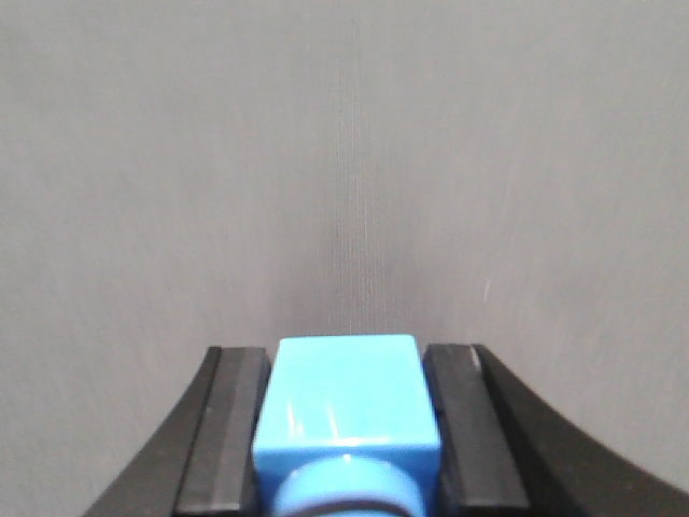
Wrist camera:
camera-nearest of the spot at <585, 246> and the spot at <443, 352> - The spot at <443, 352>
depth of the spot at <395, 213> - 13 inches
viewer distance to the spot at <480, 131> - 14 inches
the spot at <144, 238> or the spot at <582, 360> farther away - The spot at <144, 238>
